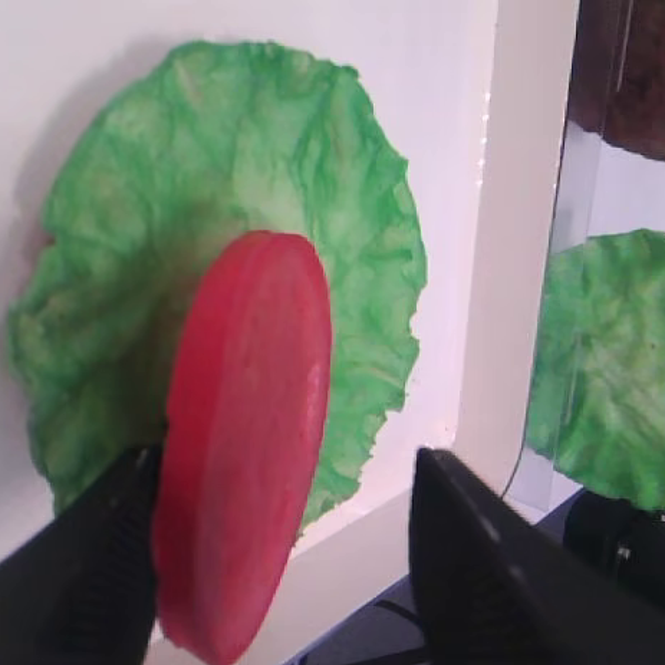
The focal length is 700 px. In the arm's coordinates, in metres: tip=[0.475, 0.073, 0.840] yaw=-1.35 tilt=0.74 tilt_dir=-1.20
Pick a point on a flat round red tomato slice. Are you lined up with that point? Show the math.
Flat round red tomato slice: pixel (242, 445)
Going straight down, the gripper lands at: (263, 461)
Gap right in the image ≈ -0.008 m
Gap up in the image ≈ 0.007 m
Image right, in the arm's axes = (cos(yaw), sin(yaw)) = (cos(-1.35), sin(-1.35)) = (0.219, -0.976)
Image up, in the arm's axes = (-sin(yaw), cos(yaw)) = (0.976, 0.219)
Move = gap right * image right + gap up * image up = -0.008 * (0.219, -0.976) + 0.007 * (0.976, 0.219) = (0.005, 0.009) m
Goal = tip + move = (0.475, 0.073) + (0.005, 0.009) = (0.480, 0.082) m
Length of the move = sqrt(0.005^2 + 0.009^2) = 0.010 m
Lined up (within 0.02 m)? 0.010 < 0.02, so yes
